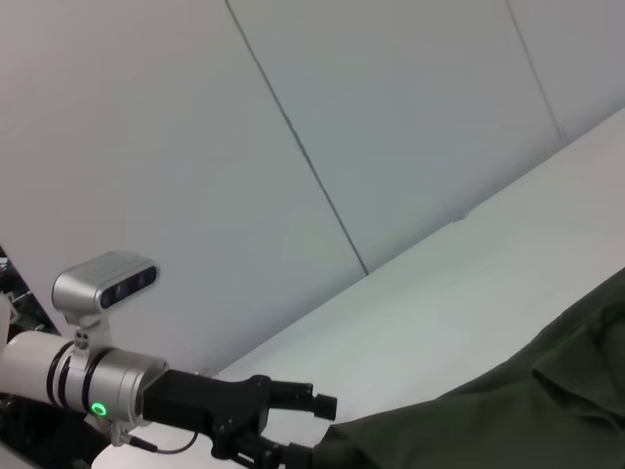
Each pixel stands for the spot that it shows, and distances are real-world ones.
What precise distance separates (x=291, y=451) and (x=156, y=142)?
1.574 ft

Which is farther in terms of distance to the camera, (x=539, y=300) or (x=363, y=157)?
(x=363, y=157)

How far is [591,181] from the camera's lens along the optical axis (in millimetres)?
765

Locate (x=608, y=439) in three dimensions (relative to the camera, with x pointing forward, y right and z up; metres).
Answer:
(0.359, 0.175, -0.121)

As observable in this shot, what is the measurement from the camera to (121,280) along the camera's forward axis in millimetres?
473

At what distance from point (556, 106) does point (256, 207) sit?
0.512 metres

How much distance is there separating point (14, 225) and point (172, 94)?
0.254 meters

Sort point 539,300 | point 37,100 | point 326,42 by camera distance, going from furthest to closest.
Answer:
point 326,42
point 37,100
point 539,300

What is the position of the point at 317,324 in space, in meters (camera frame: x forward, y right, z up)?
(0.789, 0.000, -0.117)

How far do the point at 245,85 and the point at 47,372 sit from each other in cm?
46.2

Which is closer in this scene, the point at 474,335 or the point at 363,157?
the point at 474,335

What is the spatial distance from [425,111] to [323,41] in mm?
184

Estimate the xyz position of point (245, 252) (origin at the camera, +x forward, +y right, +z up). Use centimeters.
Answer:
(82.7, -10.1, -2.2)

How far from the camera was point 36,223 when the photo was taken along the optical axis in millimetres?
742

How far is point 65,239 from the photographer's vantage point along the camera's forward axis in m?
0.755

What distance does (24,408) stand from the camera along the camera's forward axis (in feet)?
5.239

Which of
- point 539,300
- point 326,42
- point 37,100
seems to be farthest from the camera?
point 326,42

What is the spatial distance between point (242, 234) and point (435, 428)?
18.18 inches

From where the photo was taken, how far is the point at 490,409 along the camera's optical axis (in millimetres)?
424

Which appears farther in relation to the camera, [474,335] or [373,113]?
[373,113]

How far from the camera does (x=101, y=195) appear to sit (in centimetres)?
75.9

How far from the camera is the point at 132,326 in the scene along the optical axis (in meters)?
0.798

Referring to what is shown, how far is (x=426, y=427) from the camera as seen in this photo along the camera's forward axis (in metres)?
0.427
